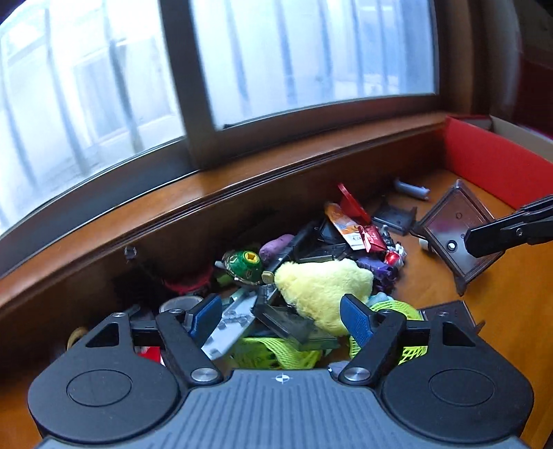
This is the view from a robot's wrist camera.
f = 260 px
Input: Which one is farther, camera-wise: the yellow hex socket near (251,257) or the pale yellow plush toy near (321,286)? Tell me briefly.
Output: Probably the yellow hex socket.
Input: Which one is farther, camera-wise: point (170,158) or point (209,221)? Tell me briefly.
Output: Probably point (170,158).
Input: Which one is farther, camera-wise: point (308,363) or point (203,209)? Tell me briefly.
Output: Probably point (203,209).
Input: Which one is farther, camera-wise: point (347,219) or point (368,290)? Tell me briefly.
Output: Probably point (347,219).
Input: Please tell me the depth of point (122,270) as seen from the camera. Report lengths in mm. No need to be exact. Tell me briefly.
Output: I'd estimate 252 millimetres.
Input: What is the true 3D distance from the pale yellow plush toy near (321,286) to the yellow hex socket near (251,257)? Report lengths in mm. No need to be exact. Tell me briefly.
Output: ~94 millimetres
